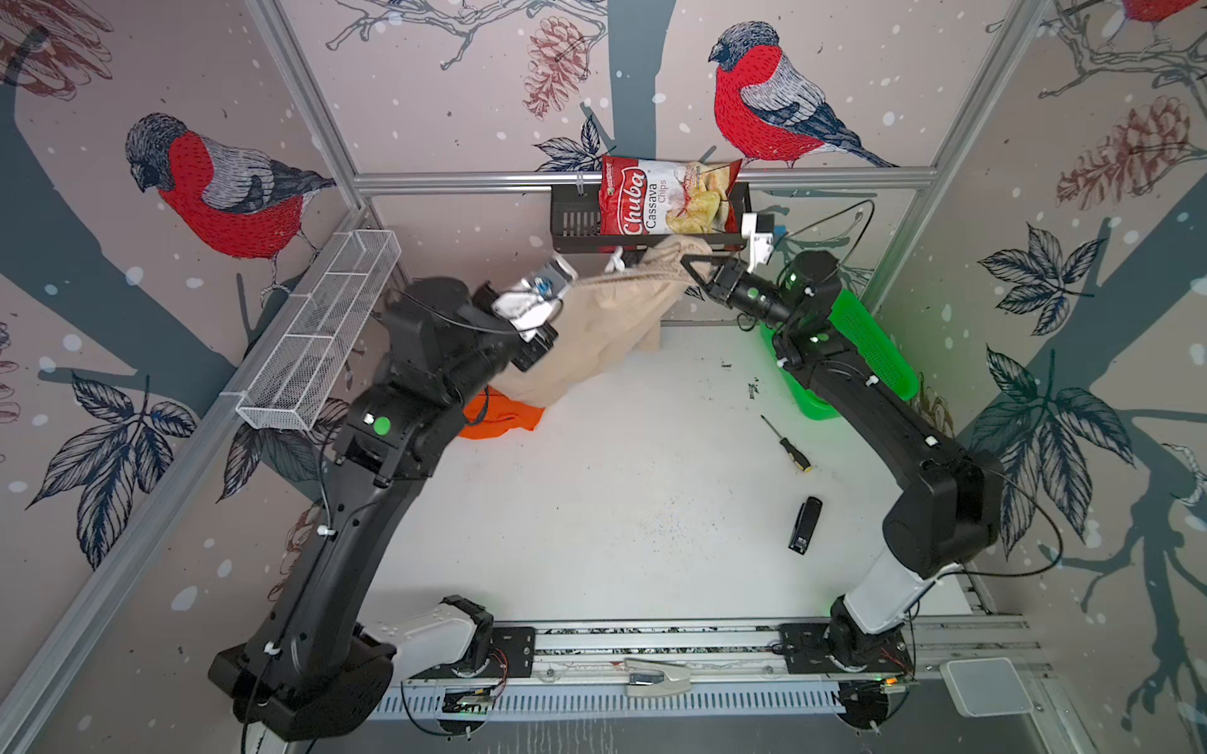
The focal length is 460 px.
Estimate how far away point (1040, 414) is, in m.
0.730
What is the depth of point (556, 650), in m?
0.761
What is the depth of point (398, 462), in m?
0.372
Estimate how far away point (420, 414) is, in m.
0.390
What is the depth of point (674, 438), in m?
1.000
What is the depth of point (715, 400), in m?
1.080
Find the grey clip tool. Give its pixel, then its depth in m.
(647, 678), 0.706 m
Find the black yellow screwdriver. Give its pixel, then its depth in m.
(799, 460), 0.959 m
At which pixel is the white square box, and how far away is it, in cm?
(977, 692), 69.4 cm
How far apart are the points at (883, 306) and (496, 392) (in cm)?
100.1
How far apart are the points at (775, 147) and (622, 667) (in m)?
0.998
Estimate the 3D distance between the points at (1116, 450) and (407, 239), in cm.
132.3
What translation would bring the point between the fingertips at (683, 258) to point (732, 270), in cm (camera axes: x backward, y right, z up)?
7.1, 6.0, -3.3
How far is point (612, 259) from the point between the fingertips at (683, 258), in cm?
13.1
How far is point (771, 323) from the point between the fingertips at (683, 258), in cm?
17.2
